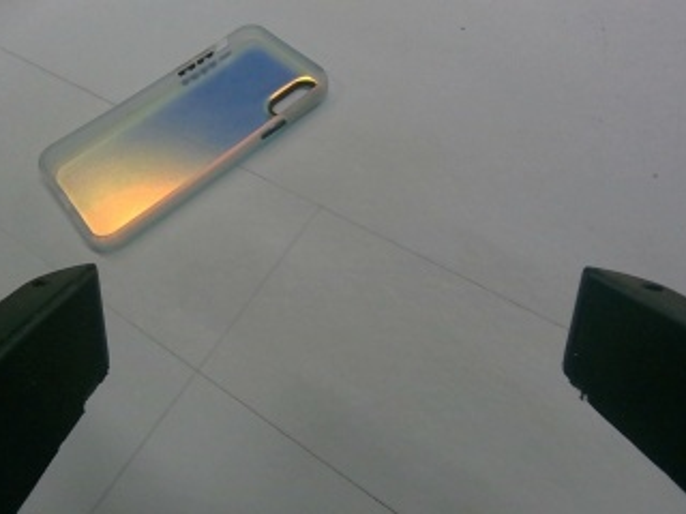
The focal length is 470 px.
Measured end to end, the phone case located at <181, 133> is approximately 15.5 cm.
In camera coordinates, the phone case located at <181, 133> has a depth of 24.9 cm.
